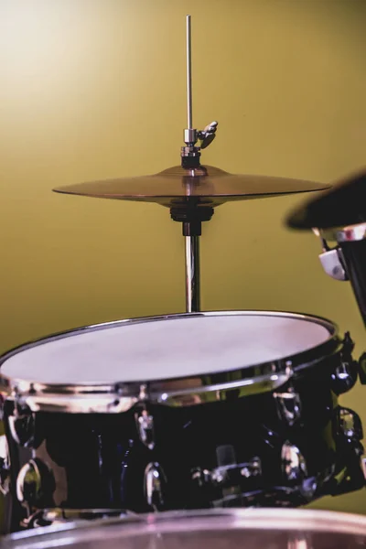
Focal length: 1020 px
Give me the depth of the cymbal stand upper rod at (188, 74). [centimeters] Return JSON.

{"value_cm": 129}

Work out how far the cymbal stand is from the camera's viewpoint. [centimeters] Return JSON.

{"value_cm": 130}

